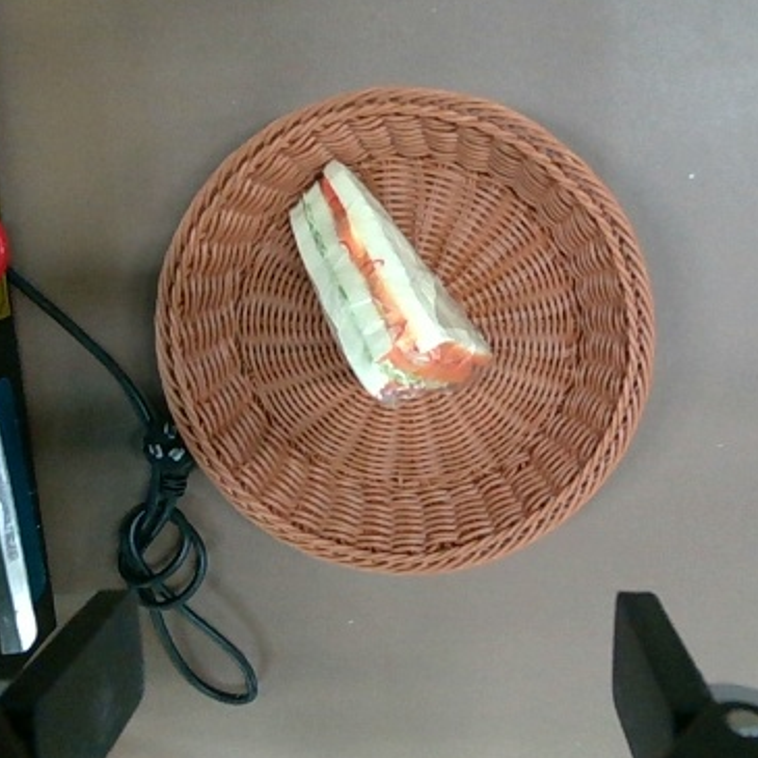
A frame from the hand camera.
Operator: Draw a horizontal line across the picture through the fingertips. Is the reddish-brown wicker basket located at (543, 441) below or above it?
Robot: Above
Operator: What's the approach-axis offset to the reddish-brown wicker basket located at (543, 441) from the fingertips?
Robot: 34.5 cm
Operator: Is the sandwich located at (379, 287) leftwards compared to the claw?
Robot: Yes
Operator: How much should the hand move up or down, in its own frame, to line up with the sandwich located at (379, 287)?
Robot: Up by 4.0 cm
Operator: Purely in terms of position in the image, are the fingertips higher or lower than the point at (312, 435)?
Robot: Lower
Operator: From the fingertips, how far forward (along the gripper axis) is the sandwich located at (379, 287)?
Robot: 26.3 cm
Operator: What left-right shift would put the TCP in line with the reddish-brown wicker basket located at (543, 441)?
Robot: Right by 7.7 cm
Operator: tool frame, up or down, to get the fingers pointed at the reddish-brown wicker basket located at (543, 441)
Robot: Down
